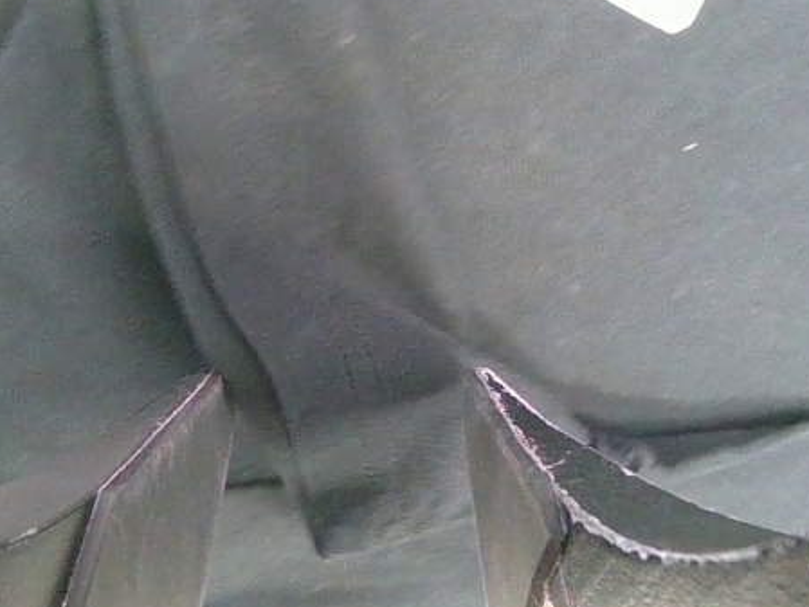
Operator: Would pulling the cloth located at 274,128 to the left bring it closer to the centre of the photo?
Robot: no
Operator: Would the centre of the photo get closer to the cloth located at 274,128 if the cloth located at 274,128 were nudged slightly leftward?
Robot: no
